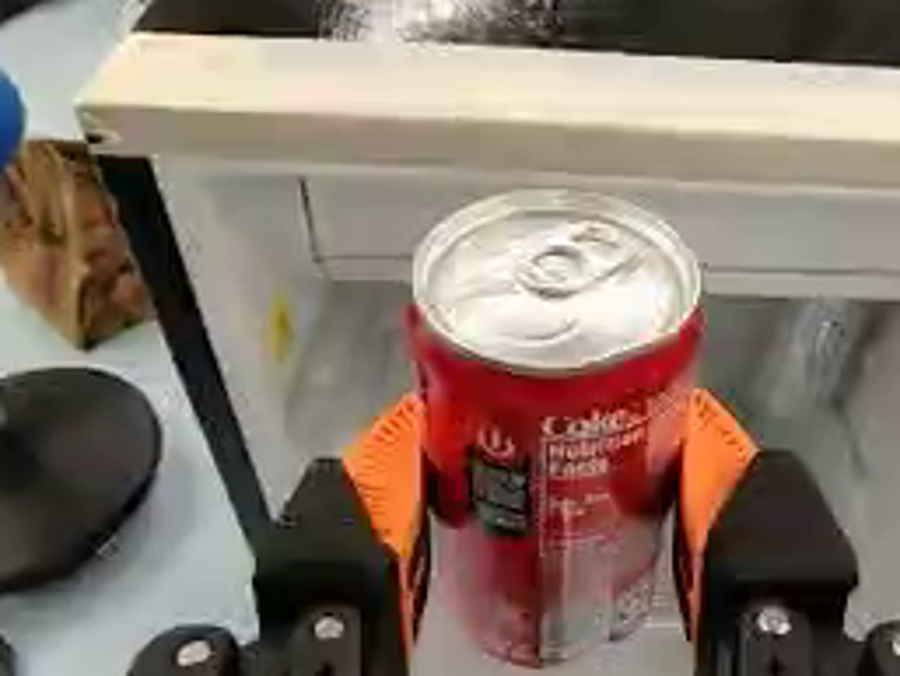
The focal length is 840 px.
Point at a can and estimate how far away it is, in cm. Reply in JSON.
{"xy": [555, 299], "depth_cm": 14.4}
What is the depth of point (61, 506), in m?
0.937
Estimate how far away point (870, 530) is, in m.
0.632
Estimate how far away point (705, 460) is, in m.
0.164
